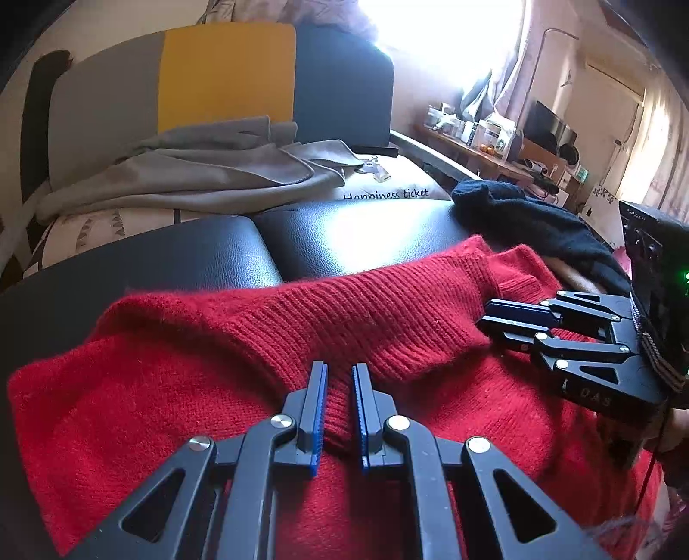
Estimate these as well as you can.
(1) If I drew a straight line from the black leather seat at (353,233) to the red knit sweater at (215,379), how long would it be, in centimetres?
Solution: 20.7
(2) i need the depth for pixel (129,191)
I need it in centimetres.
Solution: 37.0
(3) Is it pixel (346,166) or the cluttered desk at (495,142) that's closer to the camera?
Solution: pixel (346,166)
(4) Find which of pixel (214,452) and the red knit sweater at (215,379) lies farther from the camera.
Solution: red knit sweater at (215,379)
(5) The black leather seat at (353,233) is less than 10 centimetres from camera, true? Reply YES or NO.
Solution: NO
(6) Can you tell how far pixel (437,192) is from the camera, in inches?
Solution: 27.5
